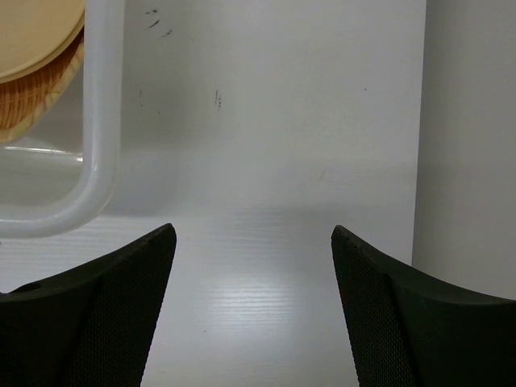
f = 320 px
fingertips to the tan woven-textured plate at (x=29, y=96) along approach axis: 11.8 cm
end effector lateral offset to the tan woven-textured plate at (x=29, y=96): 16.8 cm left
